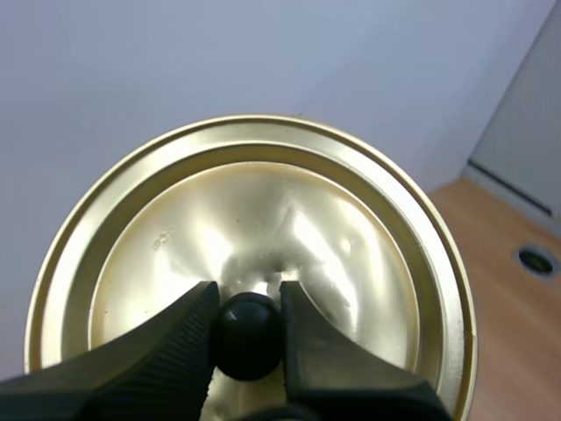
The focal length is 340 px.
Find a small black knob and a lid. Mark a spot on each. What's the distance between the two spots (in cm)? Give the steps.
Small black knob: pixel (248, 324), depth ≈ 11.5 cm
Lid: pixel (242, 202), depth ≈ 14.6 cm
Difference across the image ≈ 4.2 cm
Depth difference = 14.6 - 11.5 = 3.1 cm
Total distance = sqrt(difference across the image^2 + depth difference^2) = sqrt(4.2^2 + 3.1^2) = 5.2 cm
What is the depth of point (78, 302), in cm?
13.9
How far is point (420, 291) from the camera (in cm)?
13.9
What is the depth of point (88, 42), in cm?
21.2
